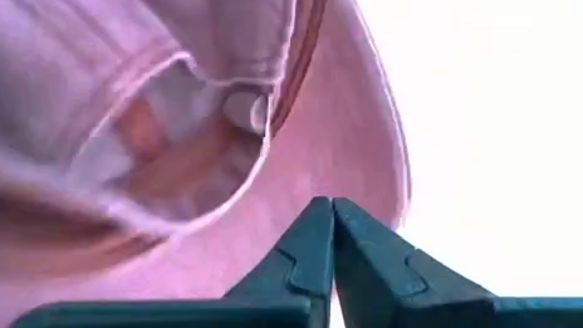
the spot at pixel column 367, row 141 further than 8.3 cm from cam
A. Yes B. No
A
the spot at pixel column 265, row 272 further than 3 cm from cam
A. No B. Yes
B
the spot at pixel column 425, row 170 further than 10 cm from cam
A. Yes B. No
A
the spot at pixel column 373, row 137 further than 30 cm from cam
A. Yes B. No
B
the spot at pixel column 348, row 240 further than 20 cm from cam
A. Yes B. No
B
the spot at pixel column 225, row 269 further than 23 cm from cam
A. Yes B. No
B
